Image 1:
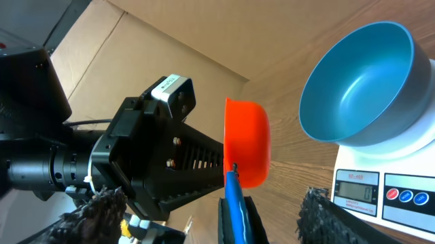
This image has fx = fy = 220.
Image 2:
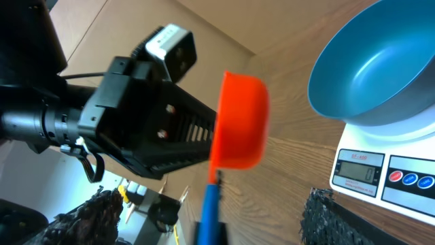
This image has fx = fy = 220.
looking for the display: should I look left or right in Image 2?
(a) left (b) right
b
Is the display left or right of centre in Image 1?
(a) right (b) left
a
